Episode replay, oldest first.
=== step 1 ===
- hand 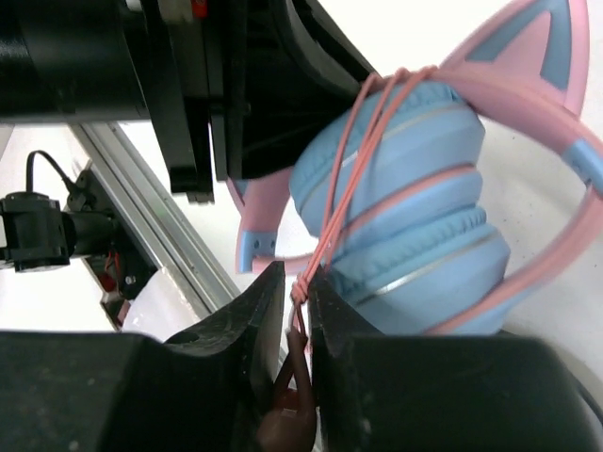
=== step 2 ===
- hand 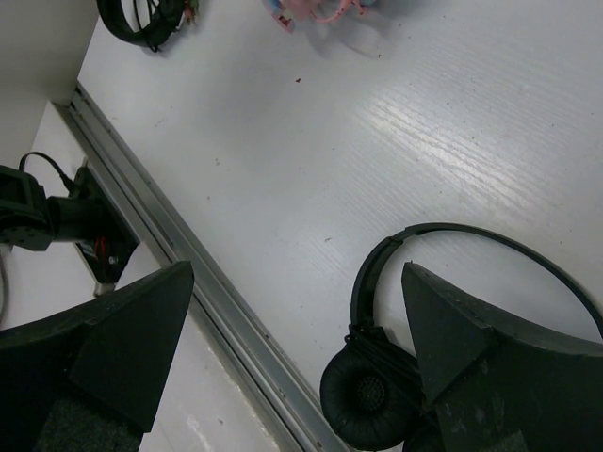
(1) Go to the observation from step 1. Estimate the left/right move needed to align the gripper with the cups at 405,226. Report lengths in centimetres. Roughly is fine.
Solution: Should be 4 centimeters right.
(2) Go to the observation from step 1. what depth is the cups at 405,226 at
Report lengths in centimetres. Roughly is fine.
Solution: 14 centimeters, roughly.
